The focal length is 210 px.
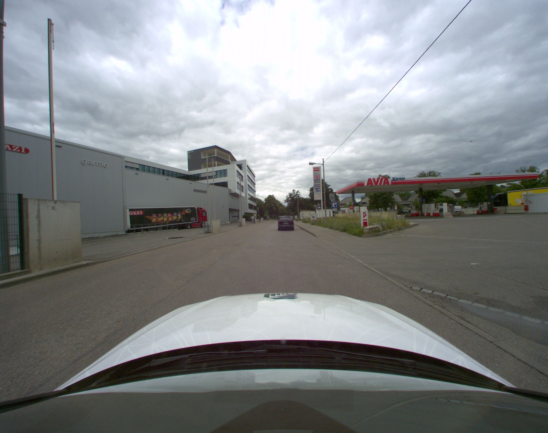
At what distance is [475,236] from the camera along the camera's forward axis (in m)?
10.0

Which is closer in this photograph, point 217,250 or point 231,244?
point 217,250

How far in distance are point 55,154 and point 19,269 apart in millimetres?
3763

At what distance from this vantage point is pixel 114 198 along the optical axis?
24154mm

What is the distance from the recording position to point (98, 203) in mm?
22737

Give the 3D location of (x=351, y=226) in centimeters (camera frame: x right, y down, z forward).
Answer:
(529, 79, 1470)

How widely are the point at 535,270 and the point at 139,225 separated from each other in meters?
34.3

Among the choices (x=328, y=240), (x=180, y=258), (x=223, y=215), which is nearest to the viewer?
(x=180, y=258)

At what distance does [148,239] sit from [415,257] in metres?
17.6

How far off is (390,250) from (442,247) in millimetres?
2073

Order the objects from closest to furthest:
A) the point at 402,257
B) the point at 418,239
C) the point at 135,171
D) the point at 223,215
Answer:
the point at 402,257, the point at 418,239, the point at 135,171, the point at 223,215

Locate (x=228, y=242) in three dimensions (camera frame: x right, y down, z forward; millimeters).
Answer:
(-3040, 1629, 12632)

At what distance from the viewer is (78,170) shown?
21235 millimetres

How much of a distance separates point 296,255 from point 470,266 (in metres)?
4.96

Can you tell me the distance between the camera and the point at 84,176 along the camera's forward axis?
71.0 feet

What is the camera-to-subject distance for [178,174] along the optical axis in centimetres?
6380

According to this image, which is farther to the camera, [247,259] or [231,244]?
[231,244]

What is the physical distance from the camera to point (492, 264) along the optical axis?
537cm

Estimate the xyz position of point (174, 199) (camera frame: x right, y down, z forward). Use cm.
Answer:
(-1937, -299, 3855)

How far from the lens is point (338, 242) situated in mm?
11073

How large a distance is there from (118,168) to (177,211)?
35.9ft

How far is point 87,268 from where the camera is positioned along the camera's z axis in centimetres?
658

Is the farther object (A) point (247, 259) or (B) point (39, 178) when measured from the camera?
(B) point (39, 178)
